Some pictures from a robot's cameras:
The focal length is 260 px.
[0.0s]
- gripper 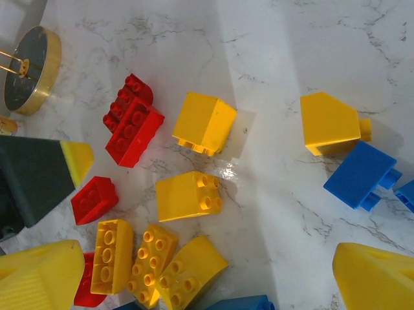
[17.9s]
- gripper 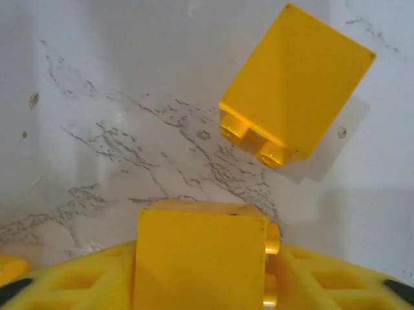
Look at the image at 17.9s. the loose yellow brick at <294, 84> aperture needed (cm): 3.1
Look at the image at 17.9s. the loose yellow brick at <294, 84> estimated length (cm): 5.2
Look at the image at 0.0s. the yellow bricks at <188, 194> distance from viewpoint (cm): 18.7
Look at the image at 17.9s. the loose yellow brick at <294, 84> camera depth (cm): 7.5
